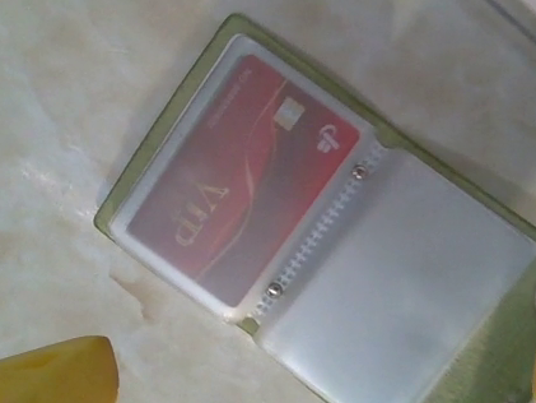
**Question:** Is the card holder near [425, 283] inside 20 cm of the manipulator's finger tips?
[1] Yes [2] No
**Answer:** [1] Yes

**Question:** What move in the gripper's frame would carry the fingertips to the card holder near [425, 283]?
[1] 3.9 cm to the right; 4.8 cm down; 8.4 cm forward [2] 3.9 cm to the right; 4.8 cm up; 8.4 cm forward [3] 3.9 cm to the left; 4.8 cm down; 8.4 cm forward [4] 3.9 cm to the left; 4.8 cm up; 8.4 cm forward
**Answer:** [1] 3.9 cm to the right; 4.8 cm down; 8.4 cm forward

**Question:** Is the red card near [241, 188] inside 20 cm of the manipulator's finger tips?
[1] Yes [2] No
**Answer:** [1] Yes

